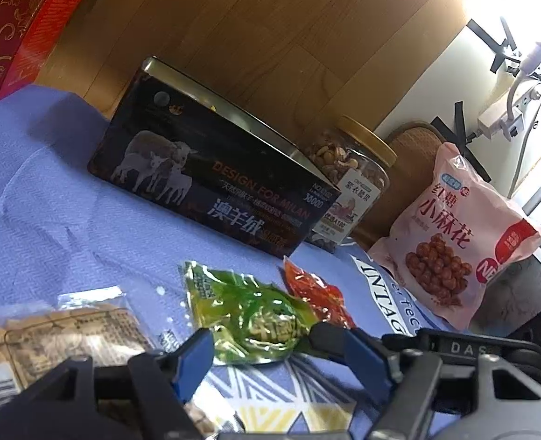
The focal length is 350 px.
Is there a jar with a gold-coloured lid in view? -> Yes, there is.
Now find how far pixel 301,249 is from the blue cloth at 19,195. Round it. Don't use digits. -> twenty-nine centimetres
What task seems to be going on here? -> A gripper seems to be reaching for small snack packets on a cloth-covered surface.
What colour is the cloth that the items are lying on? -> The cloth is blue.
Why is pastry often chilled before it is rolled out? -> To keep the fat firm.
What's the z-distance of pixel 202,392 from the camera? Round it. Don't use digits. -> fourteen centimetres
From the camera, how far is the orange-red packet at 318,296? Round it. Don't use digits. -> twenty-eight centimetres
